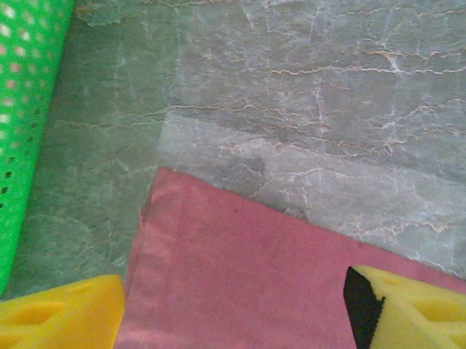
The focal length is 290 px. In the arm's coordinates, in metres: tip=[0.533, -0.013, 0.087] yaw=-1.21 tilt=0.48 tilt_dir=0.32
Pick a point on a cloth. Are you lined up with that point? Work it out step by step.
Cloth: at (228, 273)
Where the gripper would land: (232, 239)
Error right in the image: about -0.003 m
Error up in the image: about -0.018 m
Image right, in the arm's axes = (cos(yaw), sin(yaw)) = (cos(-1.21), sin(-1.21)) = (0.353, -0.936)
Image up, in the arm's axes = (-sin(yaw), cos(yaw)) = (0.936, 0.353)
Move = error right * image right + error up * image up = -0.003 * (0.353, -0.936) + (-0.018) * (0.936, 0.353) = (-0.018, -0.004) m
Target = tip + move = (0.533, -0.013) + (-0.018, -0.004) = (0.515, -0.017) m
Length of the move = sqrt((-0.018)^2 + (-0.004)^2) = 0.018 m
Lined up (within 0.02 m)? 0.018 < 0.02, so yes
